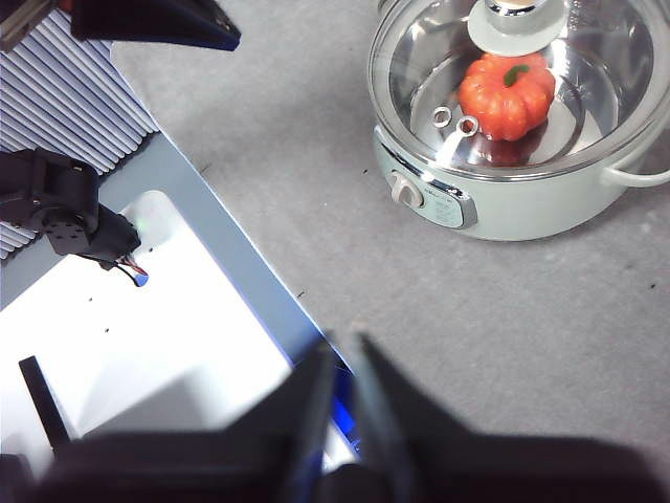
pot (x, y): (523, 215)
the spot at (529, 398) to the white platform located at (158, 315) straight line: 39.7 centimetres
